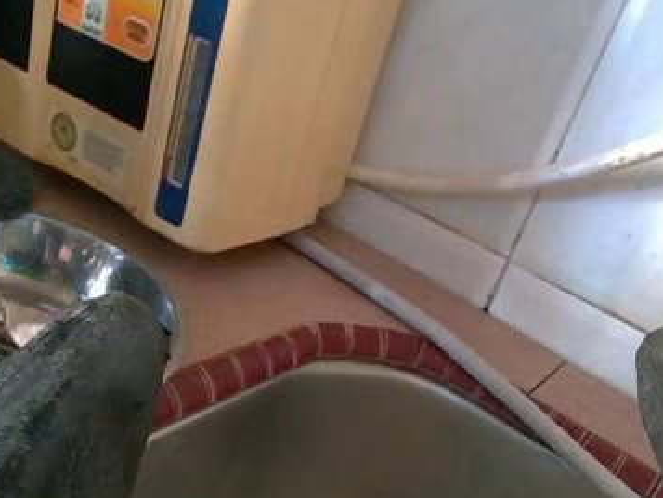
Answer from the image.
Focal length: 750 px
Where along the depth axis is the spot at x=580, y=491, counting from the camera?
Roughly 34.1 centimeters.
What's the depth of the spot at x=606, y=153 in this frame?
I'd estimate 40.0 centimeters.
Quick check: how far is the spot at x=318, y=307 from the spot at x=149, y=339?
I get 31.5 centimeters.
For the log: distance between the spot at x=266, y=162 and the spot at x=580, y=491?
Close to 22.2 centimeters.
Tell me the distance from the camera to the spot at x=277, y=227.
Depth: 41.1 centimeters.
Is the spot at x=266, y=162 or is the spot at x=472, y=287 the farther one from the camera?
I'd go with the spot at x=472, y=287.
